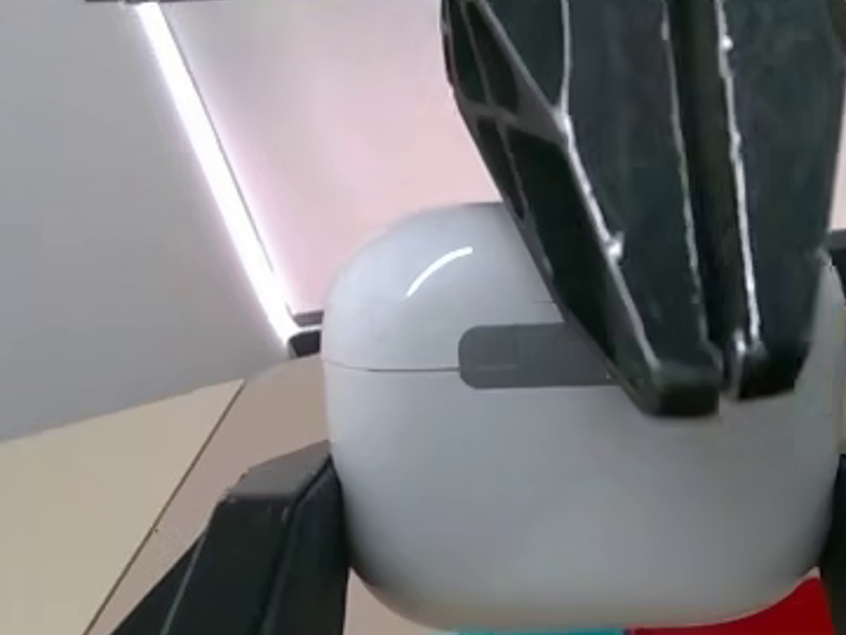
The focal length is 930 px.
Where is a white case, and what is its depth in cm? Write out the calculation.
Location: (515, 488)
Endpoints: (327, 418), (842, 418)
Size in the image = 842 - 327 = 515 px
Actual size: about 4.9 cm
Distance = focal length * actual size / size in the image = 930 * 4.9 / 515 = 8.8 cm
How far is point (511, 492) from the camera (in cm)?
9.0
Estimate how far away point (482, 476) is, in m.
0.09
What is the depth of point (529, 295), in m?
0.09
